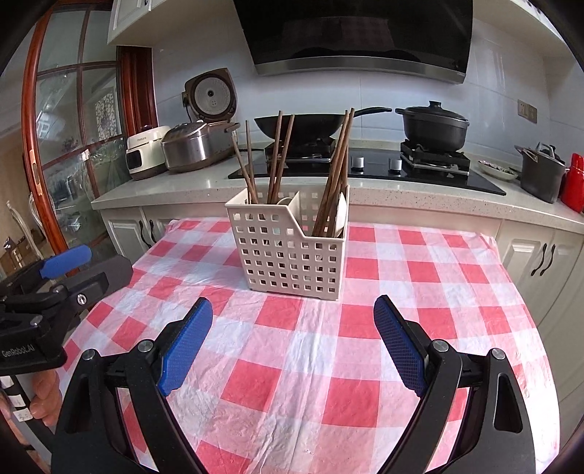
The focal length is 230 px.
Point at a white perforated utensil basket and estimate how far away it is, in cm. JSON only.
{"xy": [280, 257], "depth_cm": 29.3}
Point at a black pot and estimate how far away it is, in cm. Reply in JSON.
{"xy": [433, 127], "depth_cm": 50.3}
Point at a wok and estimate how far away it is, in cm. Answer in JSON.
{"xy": [309, 127], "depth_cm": 60.3}
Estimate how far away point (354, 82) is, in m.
0.778
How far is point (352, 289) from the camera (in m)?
0.330
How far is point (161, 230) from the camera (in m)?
0.693
